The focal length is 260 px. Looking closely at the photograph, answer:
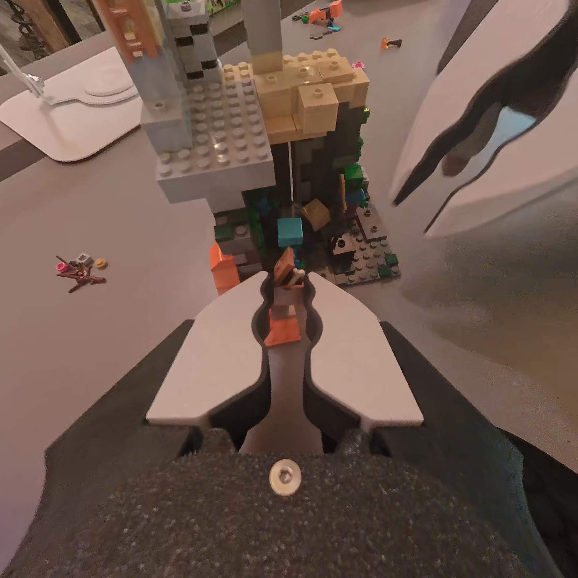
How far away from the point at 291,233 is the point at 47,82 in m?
0.41

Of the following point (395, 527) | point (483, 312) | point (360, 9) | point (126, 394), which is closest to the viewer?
point (395, 527)

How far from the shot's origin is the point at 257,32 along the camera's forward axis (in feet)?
0.41

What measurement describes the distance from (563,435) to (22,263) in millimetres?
382

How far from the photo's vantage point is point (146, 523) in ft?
0.14

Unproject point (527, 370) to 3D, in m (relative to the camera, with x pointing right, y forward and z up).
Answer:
(0.144, 0.159, -0.049)

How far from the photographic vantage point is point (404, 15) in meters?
0.38

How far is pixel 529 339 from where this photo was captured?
16.7cm

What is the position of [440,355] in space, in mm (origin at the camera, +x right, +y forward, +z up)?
(95, 165, -42)

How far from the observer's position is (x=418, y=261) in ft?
0.65

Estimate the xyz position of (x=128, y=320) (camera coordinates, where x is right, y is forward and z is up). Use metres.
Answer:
(-0.113, 0.186, -0.022)

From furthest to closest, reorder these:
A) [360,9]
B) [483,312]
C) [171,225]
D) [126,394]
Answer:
[360,9] → [171,225] → [483,312] → [126,394]

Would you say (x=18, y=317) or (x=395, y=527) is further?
(x=18, y=317)

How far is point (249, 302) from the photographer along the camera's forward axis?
0.337ft

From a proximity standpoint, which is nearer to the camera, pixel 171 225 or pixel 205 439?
pixel 205 439

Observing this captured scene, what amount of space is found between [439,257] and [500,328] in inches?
2.40

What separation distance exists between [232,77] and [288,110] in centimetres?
3.4

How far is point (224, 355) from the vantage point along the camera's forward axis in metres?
0.08

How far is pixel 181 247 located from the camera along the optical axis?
0.21 meters

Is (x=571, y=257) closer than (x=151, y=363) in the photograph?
No

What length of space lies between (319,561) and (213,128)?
14.4 cm

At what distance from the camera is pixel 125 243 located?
0.22 m
